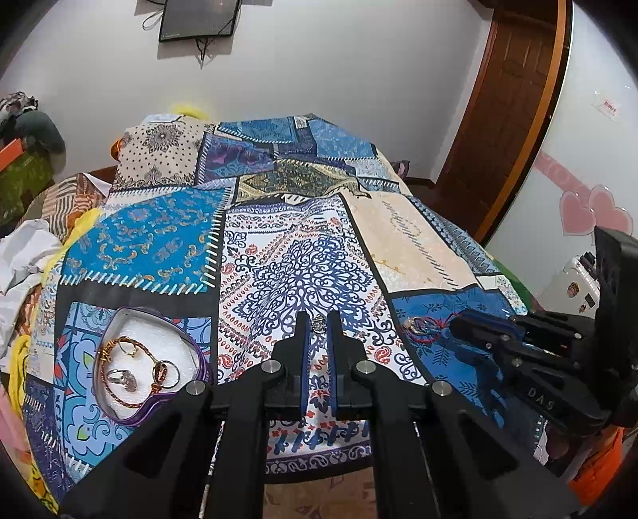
is the surface at <411, 366> nearer to camera compared to the surface at <347, 116> Yes.
what is distance of the surface at <417, 90> to the camera
No need to be exact. Don't use digits. One hundred forty-one centimetres.
In this picture, how far from the camera is the surface at <318, 210>? No need to be exact. Don't use digits. Thirty-one centimetres.
Quick one: depth of the surface at <212, 377>? No need to be exact. Don't use digits. Sixteen centimetres.
Which is further into the scene, the surface at <321, 340> or the surface at <481, 169>? The surface at <481, 169>.
Please estimate how far the surface at <417, 90> lies from the surface at <321, 340>. No need to be exact. Don't use digits. One hundred ninety-four centimetres.
Distance from the surface at <318, 210> to the surface at <212, 377>? No need to be exact. Don't use digits. Twenty-three centimetres.
What is the true 3D distance from the surface at <347, 116> to the surface at <411, 366>? No need to be exact. Don't use digits. One hundred sixty-five centimetres.
